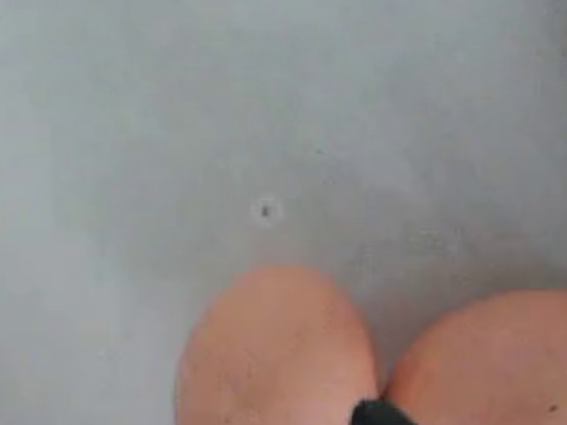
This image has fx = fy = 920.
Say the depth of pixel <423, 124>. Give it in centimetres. 21.8
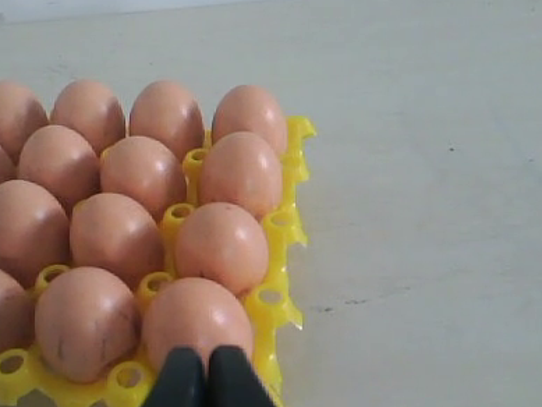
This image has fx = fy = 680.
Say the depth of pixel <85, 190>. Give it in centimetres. 35.1
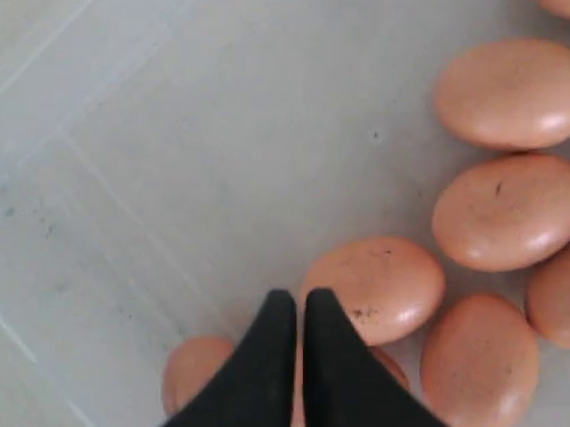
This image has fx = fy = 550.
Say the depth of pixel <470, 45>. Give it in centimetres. 23.5
